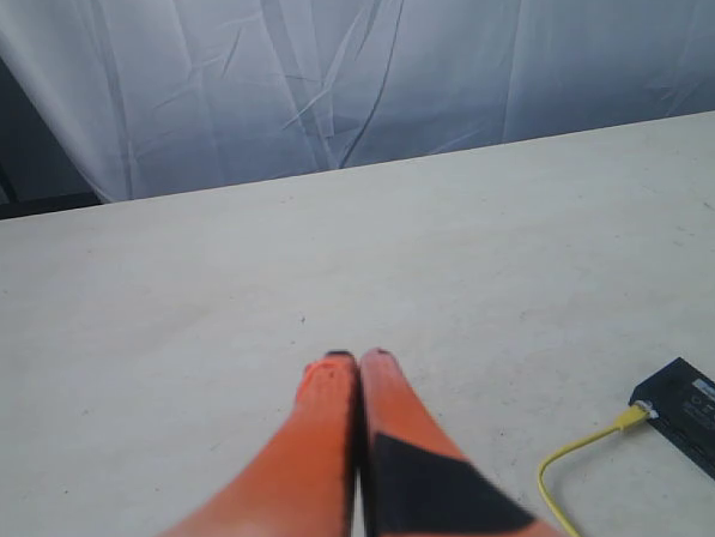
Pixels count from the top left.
[request] is the camera less than 20 centimetres away from the spot at 236,289
(Y/N)
[reply] N
[request] Find the distance between the box at 692,417 and the camera. Give it in cm.
[reply] It's 43.4 centimetres away.
[request] How far is the box at 692,417 to the spot at 254,524, in cm?
[reply] approx 45.4 centimetres
[request] Tell me if the spot at 352,434 is farther away than the spot at 254,524. (Y/N)
[reply] Y
[request] need distance the spot at 704,189 to the spot at 85,433
Give it in cm.
[reply] The distance is about 66.7 centimetres.
